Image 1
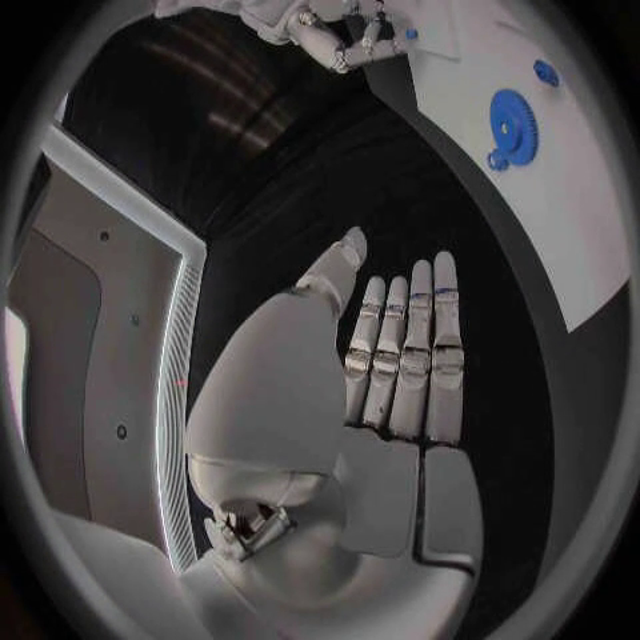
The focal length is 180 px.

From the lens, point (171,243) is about 1.25 meters away.
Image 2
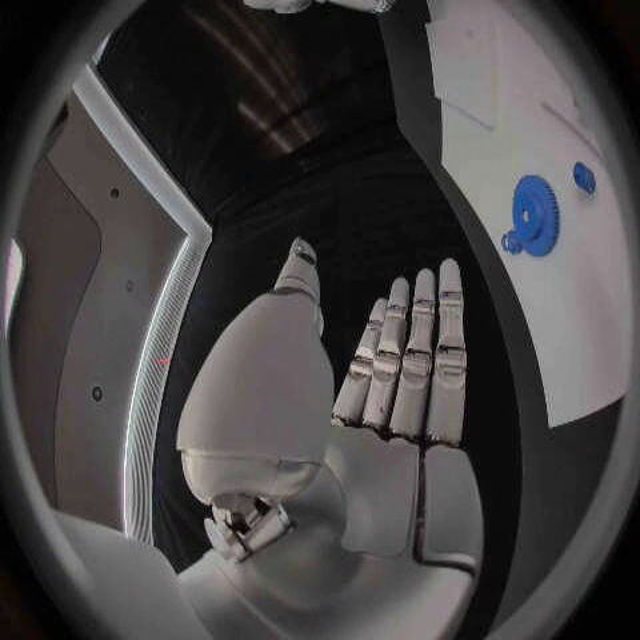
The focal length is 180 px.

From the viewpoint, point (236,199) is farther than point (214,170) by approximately 0.25 meters.
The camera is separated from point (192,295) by 1.28 meters.
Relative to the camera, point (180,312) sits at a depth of 1.25 meters.
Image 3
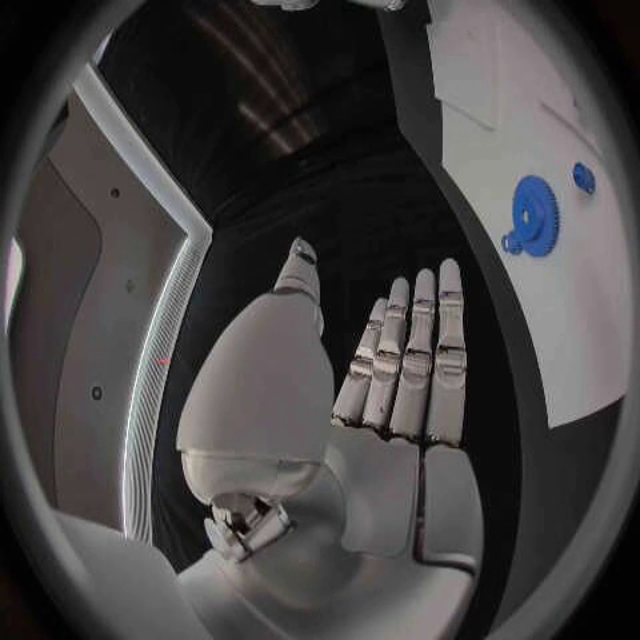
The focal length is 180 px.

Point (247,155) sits 1.01 meters from the camera.
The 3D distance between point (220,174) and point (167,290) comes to 0.88 meters.
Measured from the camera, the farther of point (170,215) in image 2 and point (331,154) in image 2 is point (170,215) in image 2.
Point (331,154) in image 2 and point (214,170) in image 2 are 0.91 meters apart.
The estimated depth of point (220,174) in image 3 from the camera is 1.11 meters.
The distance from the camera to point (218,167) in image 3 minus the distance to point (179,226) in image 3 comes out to -0.20 meters.
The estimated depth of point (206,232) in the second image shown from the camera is 1.43 meters.
